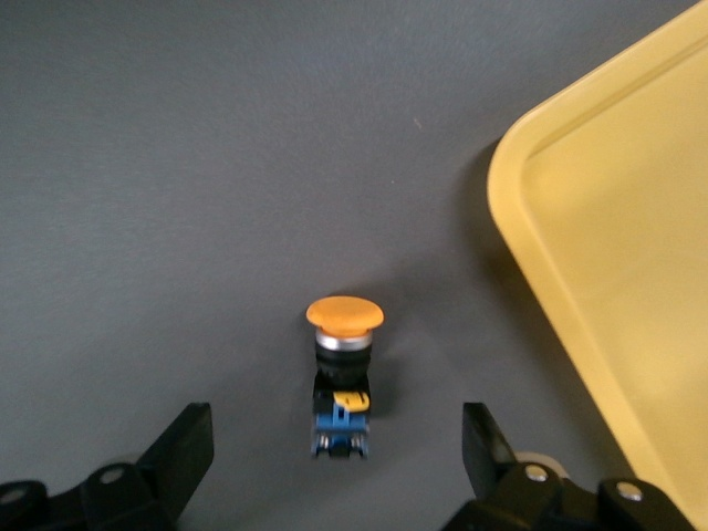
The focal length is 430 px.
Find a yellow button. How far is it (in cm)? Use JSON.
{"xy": [340, 315], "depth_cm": 21.2}
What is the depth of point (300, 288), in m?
0.232
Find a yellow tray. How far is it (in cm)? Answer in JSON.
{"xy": [599, 176], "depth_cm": 22.3}
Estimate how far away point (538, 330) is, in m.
0.243
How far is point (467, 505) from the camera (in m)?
0.087
